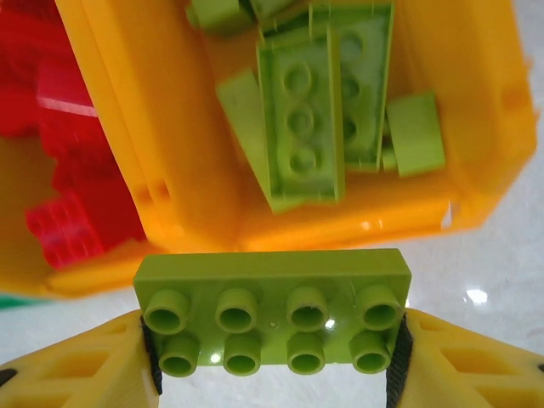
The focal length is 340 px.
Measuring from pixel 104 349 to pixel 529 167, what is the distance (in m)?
0.196

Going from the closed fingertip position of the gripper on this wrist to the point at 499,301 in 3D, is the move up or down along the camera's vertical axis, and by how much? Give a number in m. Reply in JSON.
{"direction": "down", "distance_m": 0.019}

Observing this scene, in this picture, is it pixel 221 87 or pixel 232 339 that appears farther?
pixel 221 87

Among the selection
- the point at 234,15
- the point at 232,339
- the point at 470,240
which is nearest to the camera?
the point at 232,339

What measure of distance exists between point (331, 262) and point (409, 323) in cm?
2.4

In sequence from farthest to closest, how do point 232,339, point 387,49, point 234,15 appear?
point 234,15 → point 387,49 → point 232,339

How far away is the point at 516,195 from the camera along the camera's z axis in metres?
0.169

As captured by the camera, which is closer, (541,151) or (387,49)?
(387,49)

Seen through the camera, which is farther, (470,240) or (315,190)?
(470,240)

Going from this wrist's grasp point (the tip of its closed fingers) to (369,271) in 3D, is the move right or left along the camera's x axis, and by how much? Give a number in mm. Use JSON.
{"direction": "right", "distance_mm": 22}

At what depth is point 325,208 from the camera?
0.156 m

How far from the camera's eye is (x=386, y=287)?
0.256ft

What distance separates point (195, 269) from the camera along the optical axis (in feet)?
0.264

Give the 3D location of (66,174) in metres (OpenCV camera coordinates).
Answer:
(-0.112, -0.017, 0.184)

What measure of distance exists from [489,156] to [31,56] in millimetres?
193

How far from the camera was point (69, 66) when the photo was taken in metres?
0.152

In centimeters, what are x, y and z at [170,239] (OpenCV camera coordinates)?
(-3.8, 1.3, 12.8)

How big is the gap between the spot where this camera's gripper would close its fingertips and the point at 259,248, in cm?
6.6

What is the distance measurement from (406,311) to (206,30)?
15.0cm

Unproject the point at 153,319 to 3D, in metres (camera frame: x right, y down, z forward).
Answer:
(-0.027, 0.027, 0.080)

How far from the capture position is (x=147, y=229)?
128 millimetres

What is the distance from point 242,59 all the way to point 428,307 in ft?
0.577

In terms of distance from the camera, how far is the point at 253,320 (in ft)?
0.257

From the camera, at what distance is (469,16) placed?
90mm

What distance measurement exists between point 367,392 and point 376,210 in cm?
14.6

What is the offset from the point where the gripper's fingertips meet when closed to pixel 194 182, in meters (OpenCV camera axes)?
(-0.031, -0.044, 0.042)

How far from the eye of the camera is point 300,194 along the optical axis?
14.2 cm
